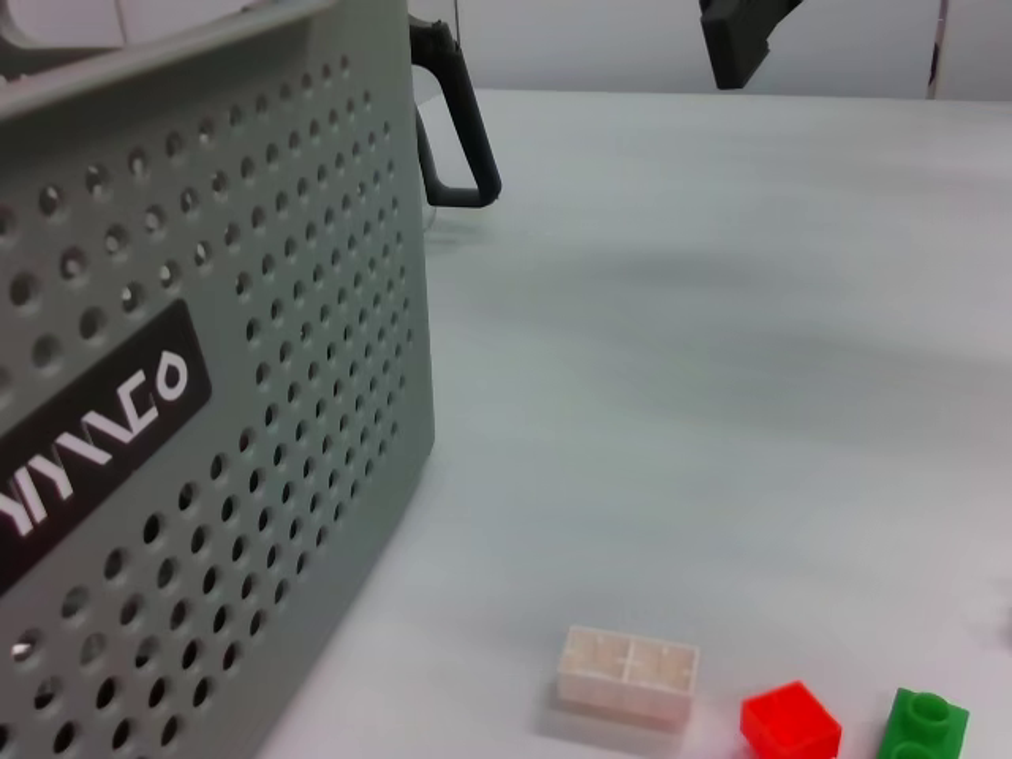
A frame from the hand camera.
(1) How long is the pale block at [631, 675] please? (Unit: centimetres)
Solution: 3.2 cm
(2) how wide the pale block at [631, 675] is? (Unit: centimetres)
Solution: 1.9 cm
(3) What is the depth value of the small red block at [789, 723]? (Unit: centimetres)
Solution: 21.4 cm
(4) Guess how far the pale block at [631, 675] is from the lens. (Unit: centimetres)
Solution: 22.9 cm
